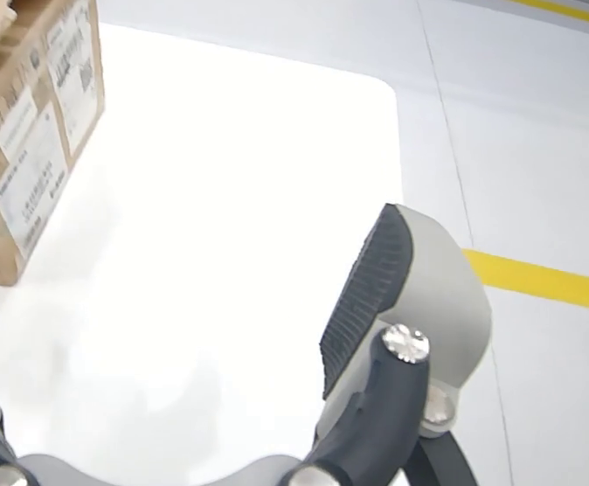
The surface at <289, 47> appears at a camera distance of 61.3 in.
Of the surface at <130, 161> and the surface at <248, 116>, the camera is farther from the surface at <248, 116>.
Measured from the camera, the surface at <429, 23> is 72.5 in away.
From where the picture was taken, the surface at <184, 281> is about 14.0 in away.
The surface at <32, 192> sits 11.9 in from the camera.
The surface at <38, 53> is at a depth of 10.1 in.
